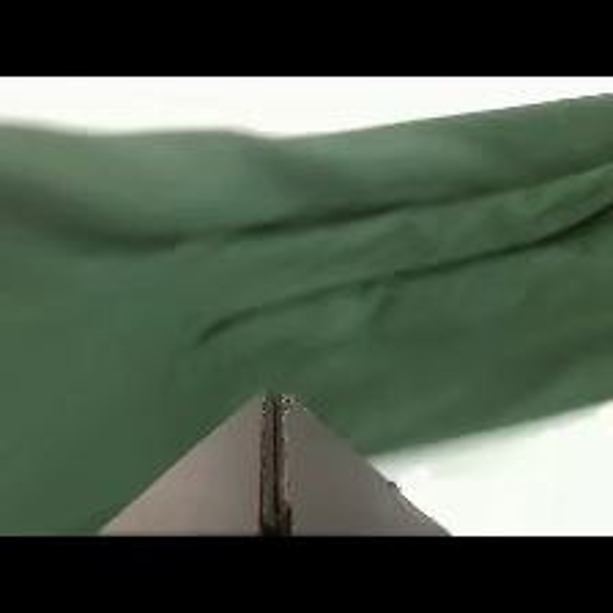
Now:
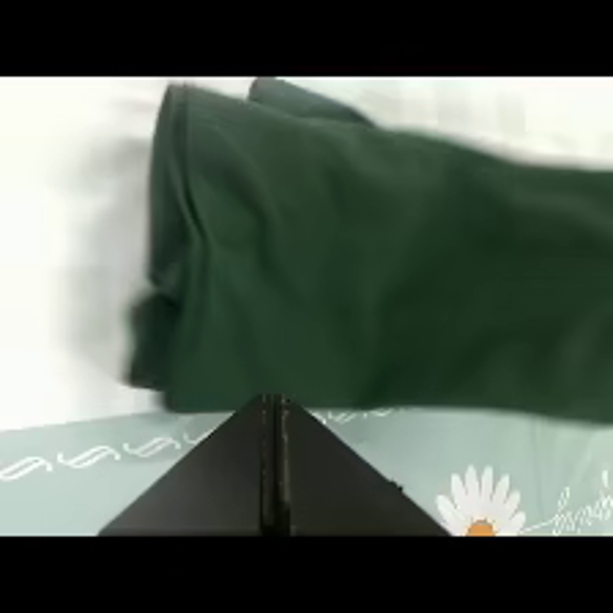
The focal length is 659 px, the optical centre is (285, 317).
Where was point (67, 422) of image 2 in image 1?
out of view
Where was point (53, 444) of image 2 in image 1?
out of view
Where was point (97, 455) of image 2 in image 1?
out of view
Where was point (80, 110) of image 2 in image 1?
out of view
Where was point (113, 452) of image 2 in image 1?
out of view
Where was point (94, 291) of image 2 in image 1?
out of view
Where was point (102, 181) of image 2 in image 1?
out of view
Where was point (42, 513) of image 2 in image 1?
out of view
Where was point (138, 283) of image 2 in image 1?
out of view
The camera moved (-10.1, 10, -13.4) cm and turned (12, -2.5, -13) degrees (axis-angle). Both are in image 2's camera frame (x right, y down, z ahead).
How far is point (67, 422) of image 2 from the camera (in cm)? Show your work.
In image 1: out of view, so can't triangulate
Depth: about 33.0 cm
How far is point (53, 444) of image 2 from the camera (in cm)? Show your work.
In image 1: out of view, so can't triangulate
Depth: about 32.5 cm
